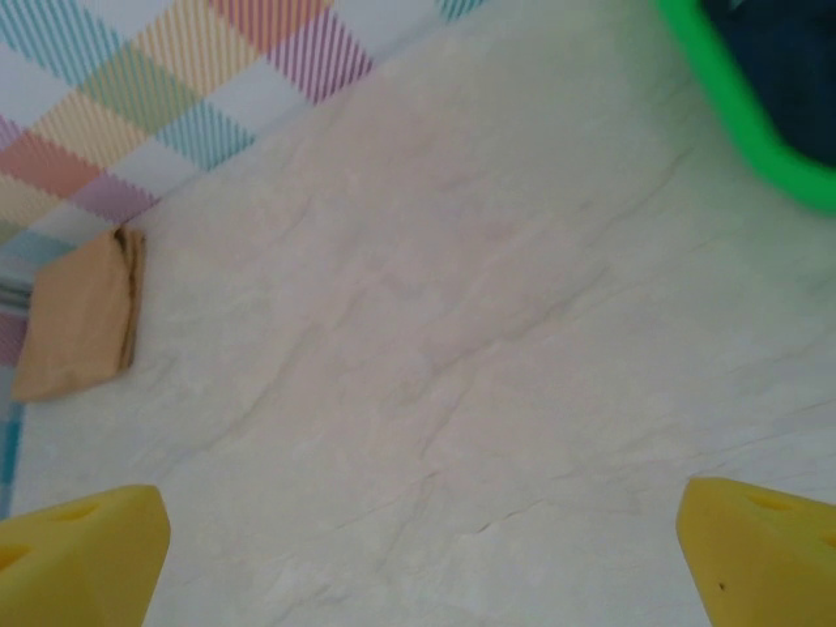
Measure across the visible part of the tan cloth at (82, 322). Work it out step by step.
True size ≈ 20.9 cm
Edges: (67, 394), (102, 234)
Apparent size = √((102 - 67)² + (394 - 234)²) = 164 px
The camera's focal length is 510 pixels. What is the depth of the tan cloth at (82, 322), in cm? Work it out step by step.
Distance = focal length · true size / apparent size = 510 · 20.9 / 164 = 65.0 cm
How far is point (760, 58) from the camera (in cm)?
31.9
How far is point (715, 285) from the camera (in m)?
0.333
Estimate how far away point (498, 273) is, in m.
0.413
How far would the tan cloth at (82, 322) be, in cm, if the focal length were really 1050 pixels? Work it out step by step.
Distance = focal length · true size / apparent size = 1050 · 20.9 / 164 = 133.8 cm
